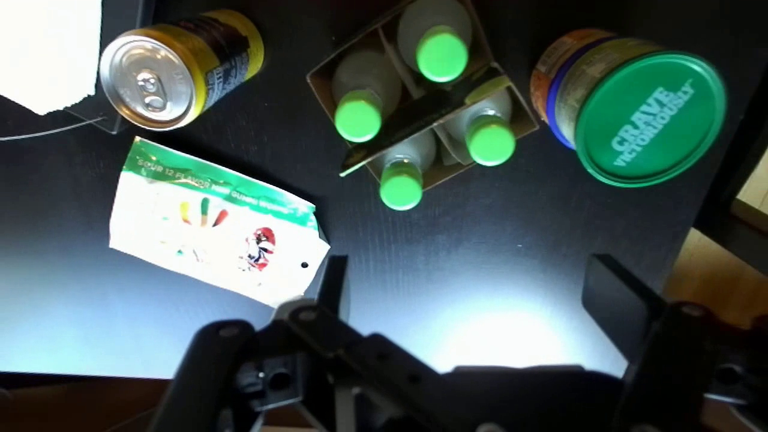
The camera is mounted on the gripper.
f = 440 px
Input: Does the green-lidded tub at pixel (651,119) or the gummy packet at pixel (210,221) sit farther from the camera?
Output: gummy packet
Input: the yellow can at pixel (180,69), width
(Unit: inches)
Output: 2.3
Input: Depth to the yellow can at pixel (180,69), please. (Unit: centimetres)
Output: 25.4
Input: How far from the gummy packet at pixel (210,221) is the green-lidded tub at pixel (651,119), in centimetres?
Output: 39.2
